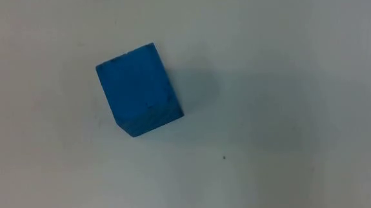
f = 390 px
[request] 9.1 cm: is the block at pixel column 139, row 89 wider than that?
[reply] No.
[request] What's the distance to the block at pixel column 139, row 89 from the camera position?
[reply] 29.6 cm.
